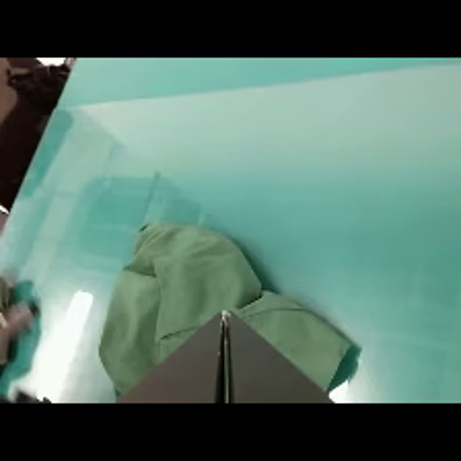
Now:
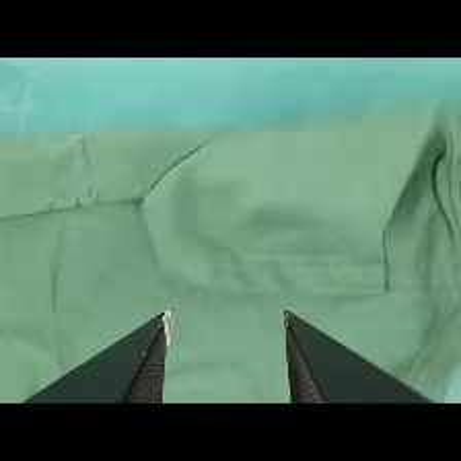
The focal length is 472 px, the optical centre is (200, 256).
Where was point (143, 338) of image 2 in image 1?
on the gripper
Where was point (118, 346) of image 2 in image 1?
on the gripper
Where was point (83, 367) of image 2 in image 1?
on the gripper
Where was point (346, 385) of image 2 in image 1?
on the gripper
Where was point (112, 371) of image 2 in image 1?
on the gripper
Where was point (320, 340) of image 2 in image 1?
on the gripper
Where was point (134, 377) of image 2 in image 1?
on the gripper
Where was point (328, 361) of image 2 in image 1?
on the gripper
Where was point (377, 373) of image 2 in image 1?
on the gripper
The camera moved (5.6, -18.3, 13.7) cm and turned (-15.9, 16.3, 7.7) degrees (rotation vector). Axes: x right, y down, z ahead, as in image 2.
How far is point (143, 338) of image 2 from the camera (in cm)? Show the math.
Match in image 1: it moves with the camera, so can't triangulate
Depth by eye ≈ 14.2 cm
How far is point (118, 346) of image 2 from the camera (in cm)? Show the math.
Match in image 1: it moves with the camera, so can't triangulate
Depth by eye ≈ 13.6 cm
